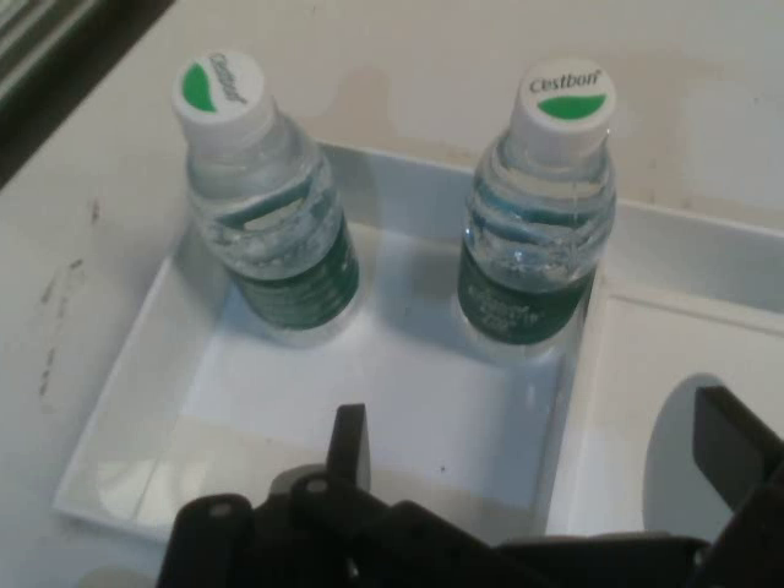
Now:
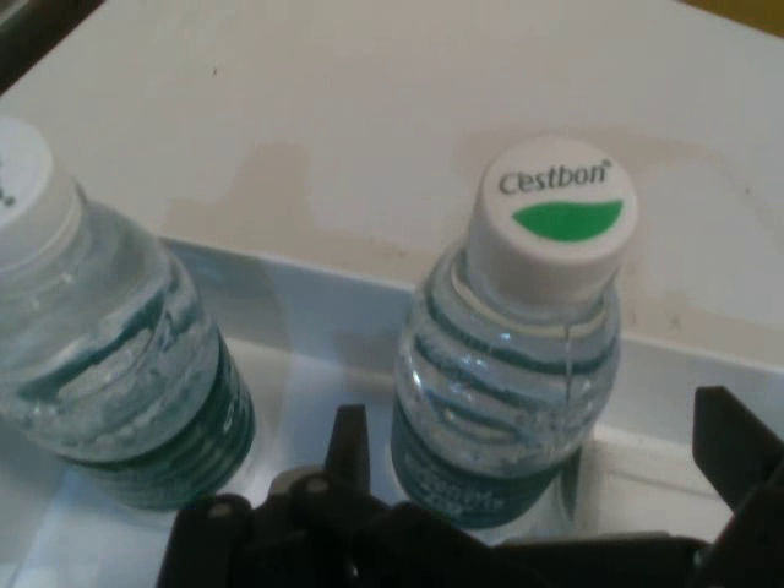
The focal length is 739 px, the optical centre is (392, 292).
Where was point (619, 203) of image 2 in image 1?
[604, 96]
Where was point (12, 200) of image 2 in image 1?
[245, 100]
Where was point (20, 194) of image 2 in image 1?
[248, 97]
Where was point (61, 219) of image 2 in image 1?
[263, 113]
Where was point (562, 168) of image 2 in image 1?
[570, 75]
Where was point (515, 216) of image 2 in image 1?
[538, 105]
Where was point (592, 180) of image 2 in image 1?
[588, 82]
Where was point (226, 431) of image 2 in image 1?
[343, 270]
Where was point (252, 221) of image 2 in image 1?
[346, 126]
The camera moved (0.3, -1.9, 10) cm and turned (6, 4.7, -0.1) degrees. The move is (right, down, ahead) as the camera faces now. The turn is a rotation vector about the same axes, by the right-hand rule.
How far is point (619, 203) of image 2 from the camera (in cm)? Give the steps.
Match in image 1: (604, 96)
Lens distortion: small
With the camera's turn undone = (604, 96) rotated by (-6, -4.7, 0.1) degrees = (536, 180)
Shift in x = 536 - 619 = -83 px
Pixels from centre = 536 - 392 = 144 px
Depth = (focal length * move right - pixels from centre * move ahead) / shift = (739 * 0.3 - 144 * 10) / (-83) = (221.7 - 1440) / (-83) = -1218.3 / (-83) = 14.7 cm
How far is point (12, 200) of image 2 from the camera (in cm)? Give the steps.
Match in image 1: (245, 100)
Lens distortion: small
With the camera's turn undone = (245, 100) rotated by (-6, -4.7, 0.1) degrees = (185, 178)
Shift in x = 185 - 12 = 173 px
Pixels from centre = 185 - 392 = -207 px
Depth = (focal length * move right - pixels from centre * move ahead) / shift = (739 * 0.3 - (-207) * 10) / 173 = (221.7 - (-2070)) / 173 = 2291.7 / 173 = 13.2 cm
